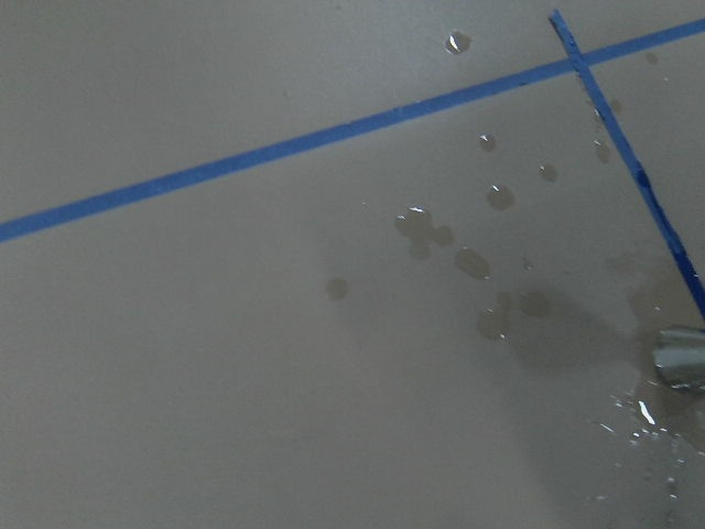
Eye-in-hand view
Input: What's the length of the vector from point column 429, row 300 to the jigger at column 683, row 359, in inches?
Output: 6.3 inches
Input: What is the depth separation between point column 483, row 455 and point column 485, row 133, the farther of the two, in inches?
Output: 1.8 inches
Input: Depth of the jigger at column 683, row 359 from the viewer, in inches?
Output: 12.0 inches
Input: Calculate the distance from point column 483, row 455 to point column 485, row 133. (in inches)
Output: 7.5 inches
Input: Looking at this photo, what's the depth of point column 202, row 305, in inches?
Output: 10.6 inches
Input: Depth reading at point column 423, row 325, in inches?
Output: 11.3 inches
Input: Next, the distance between point column 119, row 63 and point column 488, row 194. (in inches)
Output: 9.0 inches
